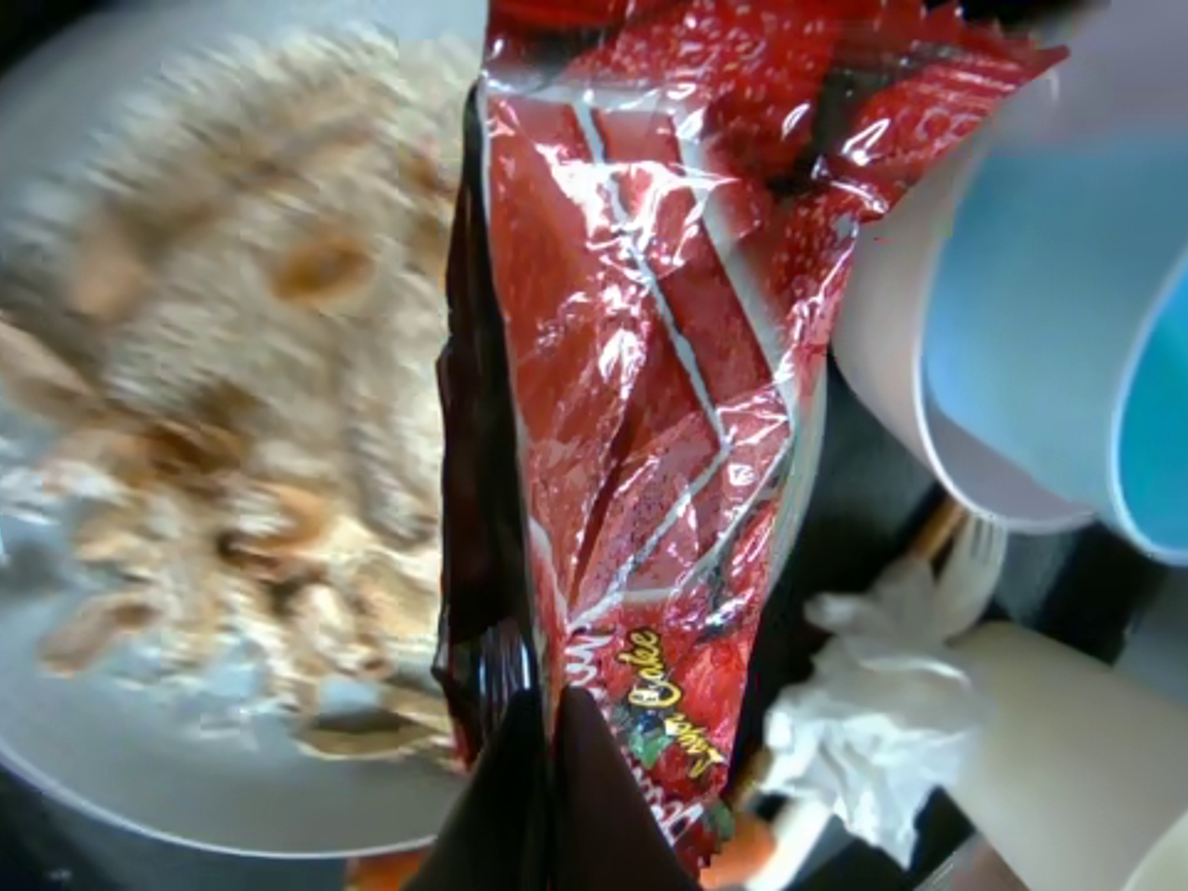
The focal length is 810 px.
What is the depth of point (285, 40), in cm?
13.2
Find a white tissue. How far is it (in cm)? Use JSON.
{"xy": [872, 726], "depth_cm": 21.1}
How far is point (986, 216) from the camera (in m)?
0.150
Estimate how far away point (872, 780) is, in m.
0.252
